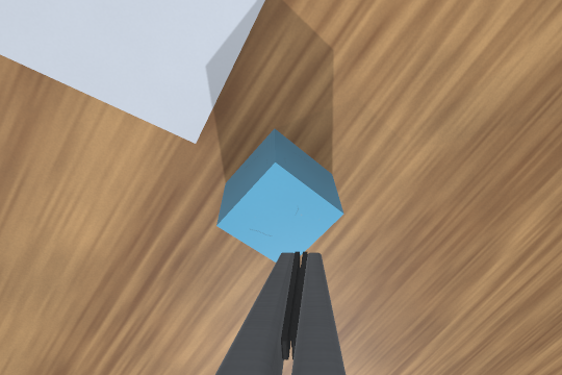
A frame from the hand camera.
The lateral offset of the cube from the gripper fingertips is 8 millimeters left.
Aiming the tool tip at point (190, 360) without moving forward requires 62 millimeters left and 96 millimeters down.
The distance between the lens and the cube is 130 millimeters.
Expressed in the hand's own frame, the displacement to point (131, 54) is 56 millimeters left, 52 millimeters up and 38 millimeters forward.
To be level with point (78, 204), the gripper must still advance 37 millimeters.
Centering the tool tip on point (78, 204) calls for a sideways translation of 88 millimeters left.
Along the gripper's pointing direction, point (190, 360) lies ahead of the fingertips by 43 millimeters.
